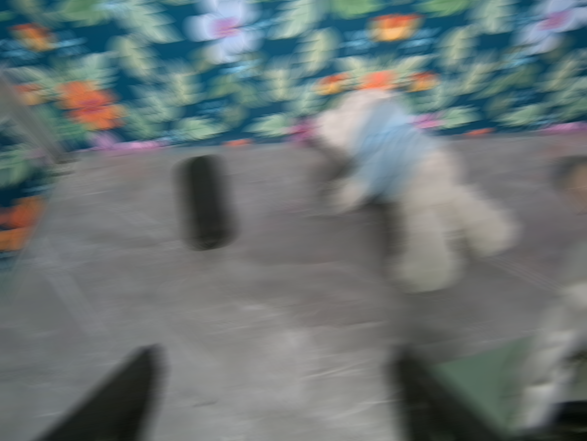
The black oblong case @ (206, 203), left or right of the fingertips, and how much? 108 mm left
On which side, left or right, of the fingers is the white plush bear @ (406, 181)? right
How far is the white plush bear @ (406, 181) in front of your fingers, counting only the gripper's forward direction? 257 mm
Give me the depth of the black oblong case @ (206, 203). 381 mm
